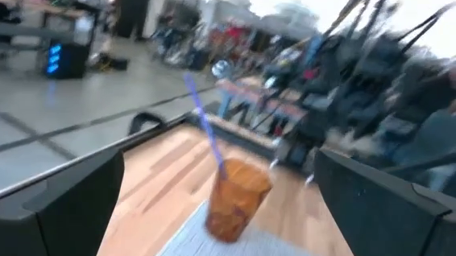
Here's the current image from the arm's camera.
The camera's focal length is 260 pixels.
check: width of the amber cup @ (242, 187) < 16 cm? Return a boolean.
True

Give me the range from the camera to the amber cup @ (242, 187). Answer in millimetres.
387 mm

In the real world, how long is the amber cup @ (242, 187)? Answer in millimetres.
136 mm

